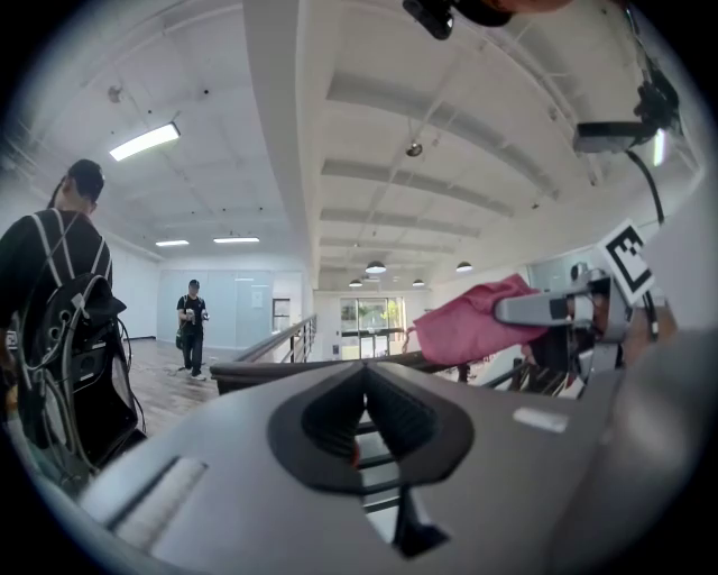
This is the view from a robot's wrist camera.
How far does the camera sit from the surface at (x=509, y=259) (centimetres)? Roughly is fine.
431
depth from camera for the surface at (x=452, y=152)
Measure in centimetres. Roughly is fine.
235
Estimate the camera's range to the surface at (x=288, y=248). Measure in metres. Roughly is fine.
4.86
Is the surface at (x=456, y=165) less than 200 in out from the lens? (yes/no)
yes
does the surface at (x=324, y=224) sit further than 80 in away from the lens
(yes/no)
yes
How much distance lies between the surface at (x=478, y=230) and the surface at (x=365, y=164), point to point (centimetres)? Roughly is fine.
497
